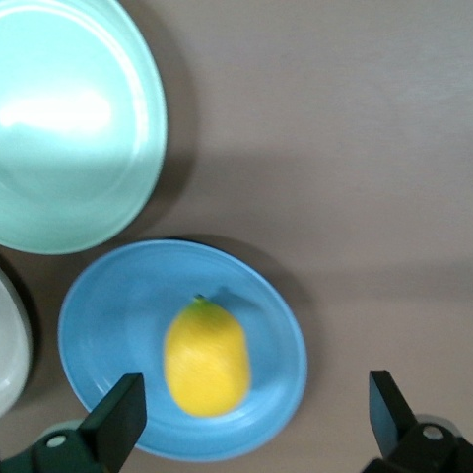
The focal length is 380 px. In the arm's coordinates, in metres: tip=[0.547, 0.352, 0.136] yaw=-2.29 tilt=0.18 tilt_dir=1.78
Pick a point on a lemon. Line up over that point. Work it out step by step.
Lemon: at (207, 360)
Spot straight below the gripper: (286, 270)
Gap right in the picture ~ -0.051 m
Gap up in the picture ~ -0.050 m
Picture right, in the arm's axes = (cos(yaw), sin(yaw)) = (cos(-2.29), sin(-2.29)) = (-0.659, -0.752)
Picture up, in the arm's axes = (-sin(yaw), cos(yaw)) = (0.752, -0.659)
Move = gap right * picture right + gap up * picture up = -0.051 * (-0.659, -0.752) + (-0.050) * (0.752, -0.659) = (-0.004, 0.071) m
Goal = tip + move = (0.547, 0.352) + (-0.004, 0.071) = (0.543, 0.423) m
Length of the move = sqrt((-0.004)**2 + 0.071**2) = 0.071 m
Already lined up (within 0.02 m)? 0.071 >= 0.02, so no
